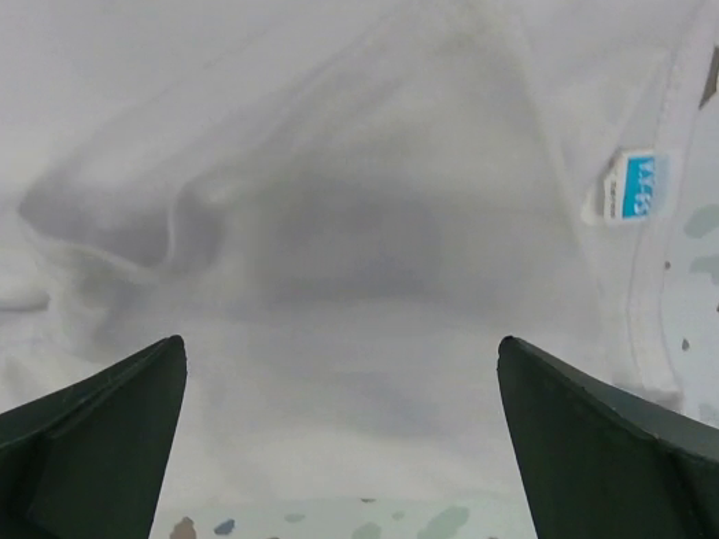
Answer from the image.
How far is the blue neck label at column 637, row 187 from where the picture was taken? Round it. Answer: 19 centimetres
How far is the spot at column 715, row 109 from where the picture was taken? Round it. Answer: 18 centimetres
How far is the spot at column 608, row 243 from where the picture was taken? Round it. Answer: 19 centimetres
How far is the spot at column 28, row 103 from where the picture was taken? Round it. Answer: 16 centimetres
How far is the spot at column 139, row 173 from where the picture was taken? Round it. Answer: 17 centimetres
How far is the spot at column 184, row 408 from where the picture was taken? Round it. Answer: 21 centimetres
